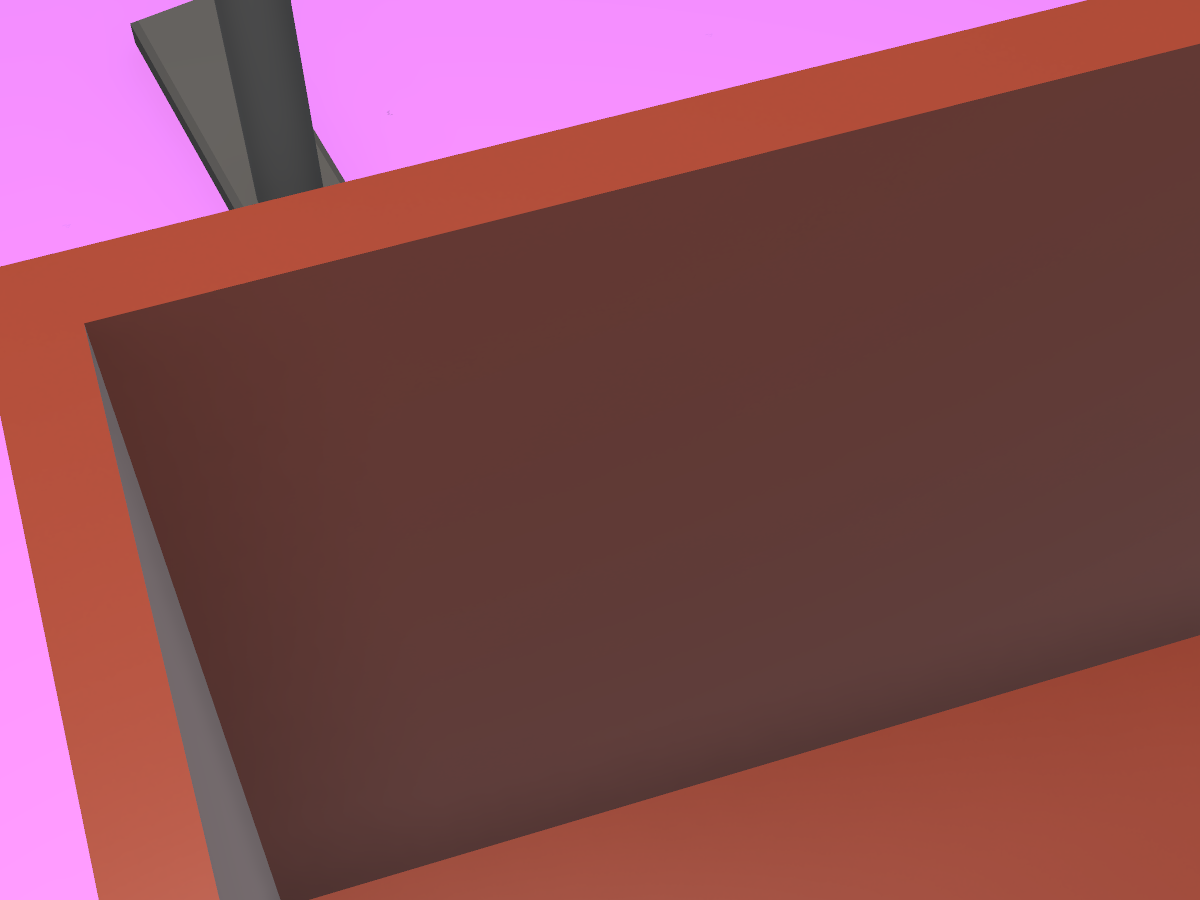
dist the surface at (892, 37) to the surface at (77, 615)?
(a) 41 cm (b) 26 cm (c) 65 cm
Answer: a
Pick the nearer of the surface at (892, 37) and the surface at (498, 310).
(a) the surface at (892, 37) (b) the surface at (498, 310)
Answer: b
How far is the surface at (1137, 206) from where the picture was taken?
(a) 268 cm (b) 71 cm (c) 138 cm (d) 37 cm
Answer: d
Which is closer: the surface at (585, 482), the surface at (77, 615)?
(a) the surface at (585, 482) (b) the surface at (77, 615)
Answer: b
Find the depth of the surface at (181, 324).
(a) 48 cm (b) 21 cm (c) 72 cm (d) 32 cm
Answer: d
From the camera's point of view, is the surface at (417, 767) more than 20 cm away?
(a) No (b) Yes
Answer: b
